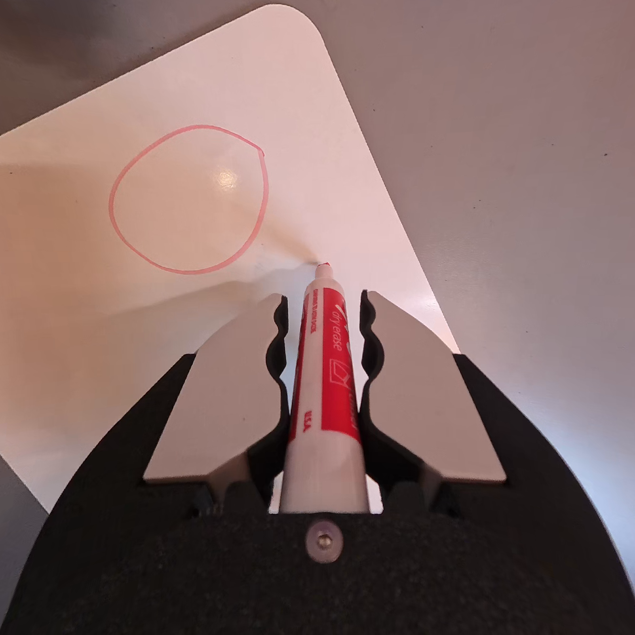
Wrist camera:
What distance is the spot at (270, 261) from the camera at?
160 millimetres
Of the two, the spot at (388, 230) and the spot at (592, 438), which is closest to the camera?
The spot at (388, 230)
Judge whether the spot at (52, 332) lies more than 280 millimetres away from the camera. (Y/N)
N
How much distance separates the camera from the spot at (616, 59)?
162 millimetres
